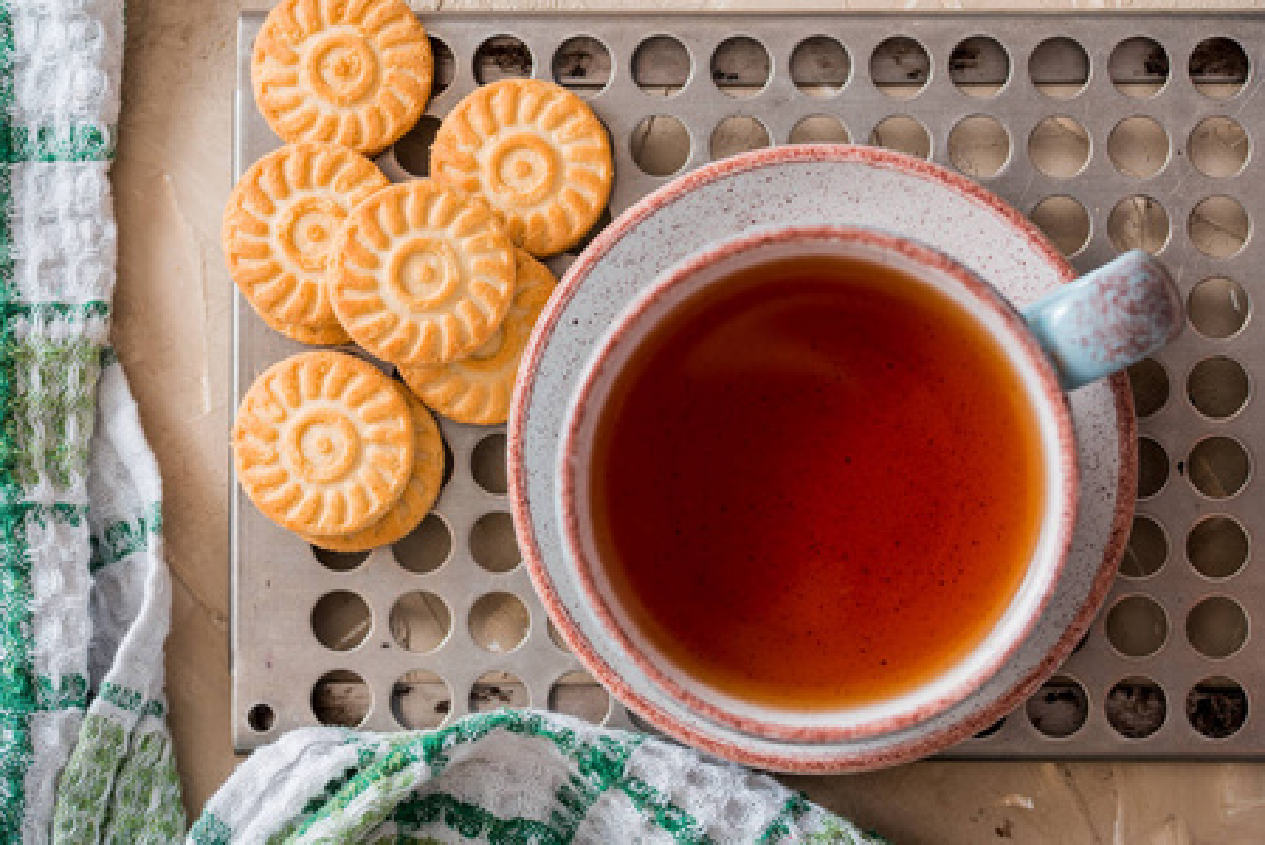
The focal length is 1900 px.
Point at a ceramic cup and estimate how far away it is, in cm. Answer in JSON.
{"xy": [1026, 345], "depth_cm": 35.1}
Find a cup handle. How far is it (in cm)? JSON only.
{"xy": [1108, 319], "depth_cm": 34.3}
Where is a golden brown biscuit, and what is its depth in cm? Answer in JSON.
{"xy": [294, 229], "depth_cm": 43.6}
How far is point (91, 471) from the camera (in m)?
0.461
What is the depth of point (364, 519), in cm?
43.1
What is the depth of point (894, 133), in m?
0.448
